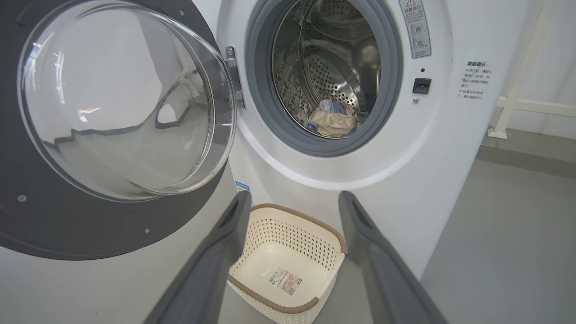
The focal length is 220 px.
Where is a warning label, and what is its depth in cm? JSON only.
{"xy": [285, 280], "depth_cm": 53.5}
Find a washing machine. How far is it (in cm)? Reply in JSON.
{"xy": [249, 54], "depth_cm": 45.8}
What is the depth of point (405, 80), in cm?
32.2
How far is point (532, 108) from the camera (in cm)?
82.7
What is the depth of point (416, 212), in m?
0.389
